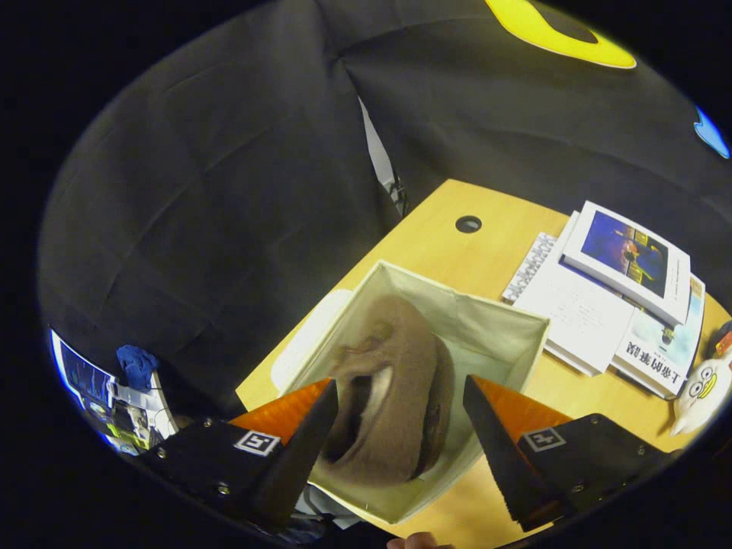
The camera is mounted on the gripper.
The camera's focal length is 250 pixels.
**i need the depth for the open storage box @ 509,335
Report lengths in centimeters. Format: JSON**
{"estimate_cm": 22.8}

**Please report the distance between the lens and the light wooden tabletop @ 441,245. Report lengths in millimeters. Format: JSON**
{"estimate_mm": 511}

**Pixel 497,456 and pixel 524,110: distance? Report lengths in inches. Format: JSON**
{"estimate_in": 24.3}

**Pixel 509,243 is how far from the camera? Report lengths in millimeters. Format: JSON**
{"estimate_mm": 444}

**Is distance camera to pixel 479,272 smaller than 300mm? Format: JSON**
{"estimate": false}

